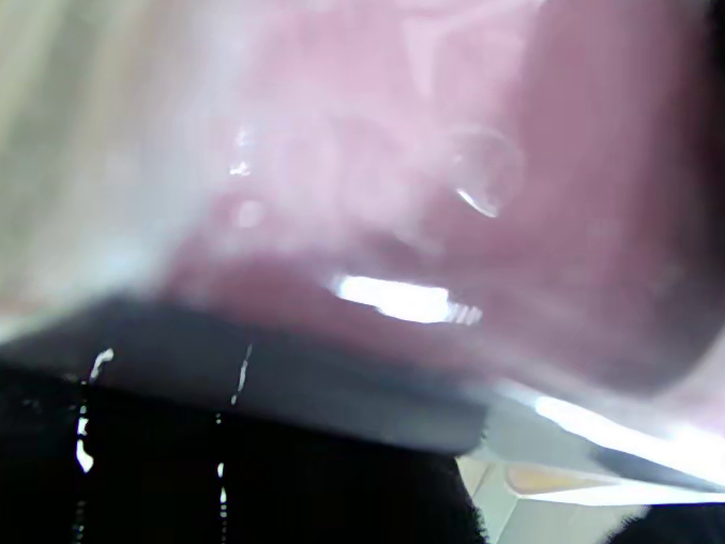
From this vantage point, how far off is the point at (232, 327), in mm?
Approximately 68 mm.

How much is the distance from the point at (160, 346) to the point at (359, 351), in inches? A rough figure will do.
Approximately 1 in.

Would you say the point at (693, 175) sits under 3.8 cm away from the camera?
No.

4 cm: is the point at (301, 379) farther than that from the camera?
Yes.

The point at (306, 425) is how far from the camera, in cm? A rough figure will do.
Approximately 7 cm.

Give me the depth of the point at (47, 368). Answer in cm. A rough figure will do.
Approximately 7 cm.

